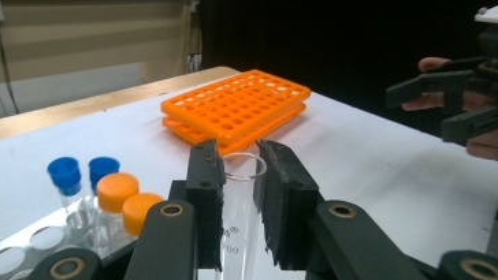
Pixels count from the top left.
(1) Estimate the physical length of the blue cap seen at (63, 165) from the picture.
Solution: 21 mm
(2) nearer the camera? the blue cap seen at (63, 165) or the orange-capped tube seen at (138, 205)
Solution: the orange-capped tube
